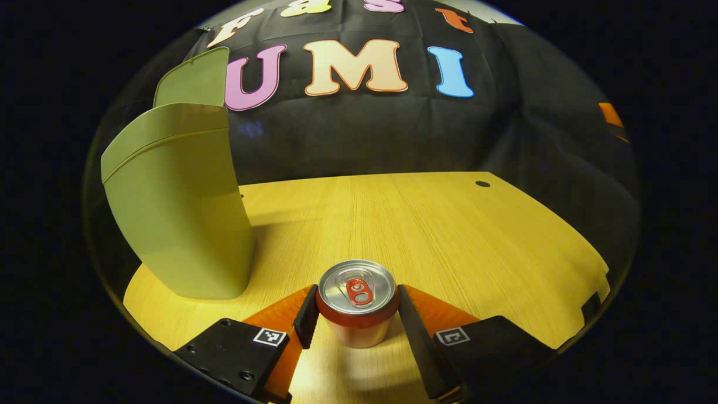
Query: Depth reading at the point at 331,219? No need to be exact.
Result: Looking through the camera, the point at 331,219 is about 419 millimetres away.
Query: Taking 500 millimetres as the threshold, is the point at 267,263 beyond it from the camera? True or false?
Result: false
Query: For this photo, is the point at 445,317 or the point at 359,252 closer to the camera?
Result: Of the point at 445,317 and the point at 359,252, the camera is closer to the point at 445,317.
Query: Estimate how far from the lens the point at 493,303 is. No need to be exact.
Result: The depth at the point at 493,303 is 175 millimetres.
Query: Would you say the point at 274,107 lies more than 900 millimetres from where the camera is? True or false?
Result: false
Query: Depth reading at the point at 459,199? No need to be exact.
Result: Looking through the camera, the point at 459,199 is about 478 millimetres away.
